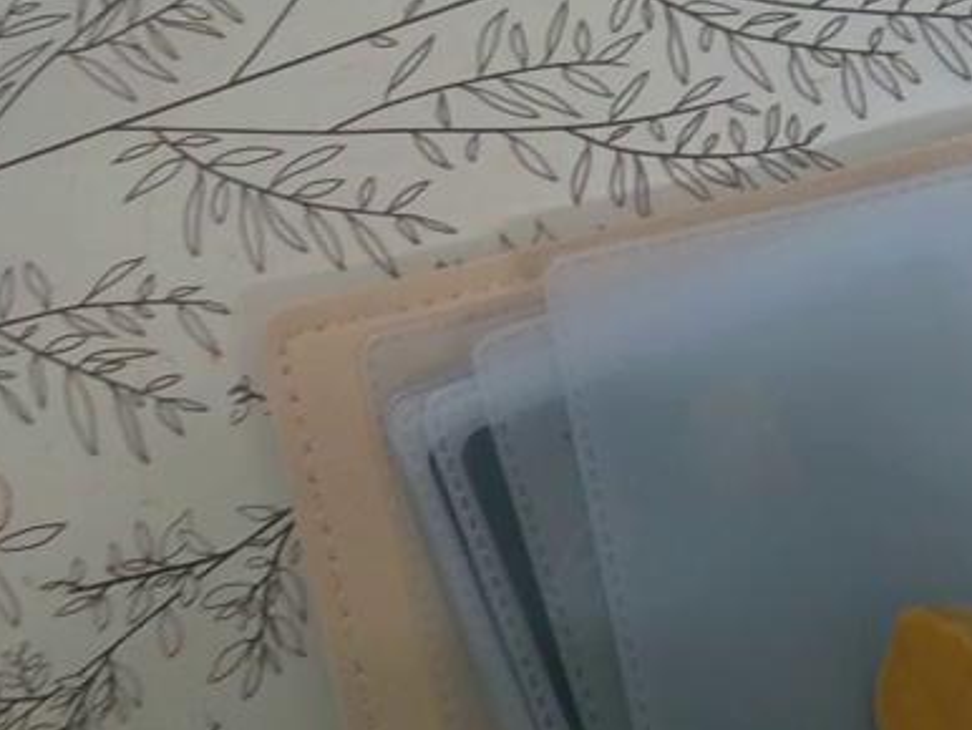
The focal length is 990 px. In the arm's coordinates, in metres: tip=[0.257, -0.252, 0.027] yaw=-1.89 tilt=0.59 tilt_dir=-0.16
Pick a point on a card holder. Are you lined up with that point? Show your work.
Card holder: pixel (854, 409)
Spot straight below the gripper: (416, 625)
Offset right in the picture ≈ 0.048 m
Offset up in the picture ≈ 0.024 m
Picture right, in the arm's axes = (cos(yaw), sin(yaw)) = (cos(-1.89), sin(-1.89)) = (-0.314, -0.949)
Picture up, in the arm's axes = (-sin(yaw), cos(yaw)) = (0.949, -0.314)
Move = offset right × picture right + offset up × picture up = 0.048 × (-0.314, -0.949) + 0.024 × (0.949, -0.314) = (0.008, -0.053) m
Target = tip + move = (0.257, -0.252) + (0.008, -0.053) = (0.265, -0.305) m
Distance to move = √(0.008² + (-0.053)²) = 0.054 m
Lined up (within 0.02 m)? 0.054 ≥ 0.02, so no
